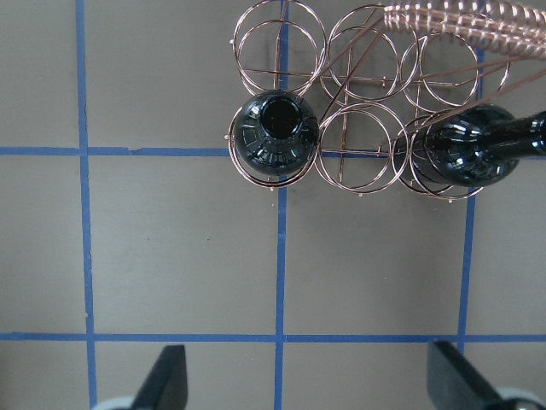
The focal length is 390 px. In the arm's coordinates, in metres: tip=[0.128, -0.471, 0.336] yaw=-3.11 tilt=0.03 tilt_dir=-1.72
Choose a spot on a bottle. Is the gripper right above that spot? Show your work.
Bottle: pixel (285, 140)
Going straight down, the gripper lands at: (283, 235)
Error right in the picture ≈ -0.003 m
Error up in the picture ≈ 0.096 m
Picture right, in the arm's axes = (cos(yaw), sin(yaw)) = (cos(-3.11), sin(-3.11)) = (-1.000, -0.032)
Picture up, in the arm's axes = (-sin(yaw), cos(yaw)) = (0.032, -1.000)
Move = error right · picture right + error up · picture up = -0.003 · (-1.000, -0.032) + 0.096 · (0.032, -1.000) = (0.006, -0.096) m
New position = tip + move = (0.128, -0.471) + (0.006, -0.096) = (0.134, -0.567) m
Length of the move = √(0.006² + (-0.096)²) = 0.096 m
Lined up (within 0.02 m)? 0.096 ≥ 0.02, so no
